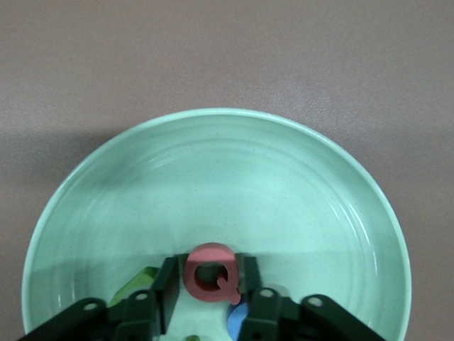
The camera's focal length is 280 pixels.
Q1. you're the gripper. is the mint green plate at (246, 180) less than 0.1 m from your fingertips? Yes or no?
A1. yes

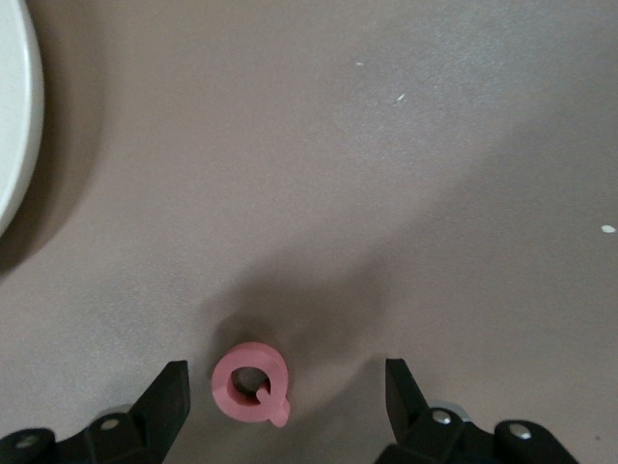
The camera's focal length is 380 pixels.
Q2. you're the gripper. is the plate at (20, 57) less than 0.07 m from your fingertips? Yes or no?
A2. no

